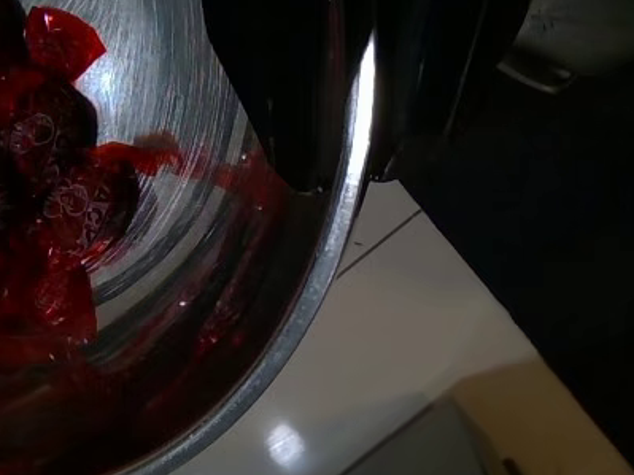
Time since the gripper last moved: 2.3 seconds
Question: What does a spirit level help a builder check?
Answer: Whether a surface is level

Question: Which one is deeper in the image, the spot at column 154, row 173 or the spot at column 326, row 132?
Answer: The spot at column 154, row 173.

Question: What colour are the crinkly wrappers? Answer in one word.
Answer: Red

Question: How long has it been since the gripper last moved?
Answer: 2.3 seconds

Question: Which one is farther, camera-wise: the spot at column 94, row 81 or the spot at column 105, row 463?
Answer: The spot at column 94, row 81.

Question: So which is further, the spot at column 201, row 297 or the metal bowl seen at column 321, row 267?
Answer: The spot at column 201, row 297.

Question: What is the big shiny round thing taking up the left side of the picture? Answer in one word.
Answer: Bowl

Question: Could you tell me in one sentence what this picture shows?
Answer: A shiny metal bowl holding some red-wrapped items sits on a pale tiled surface, with dark gripper fingers reaching in from the top.

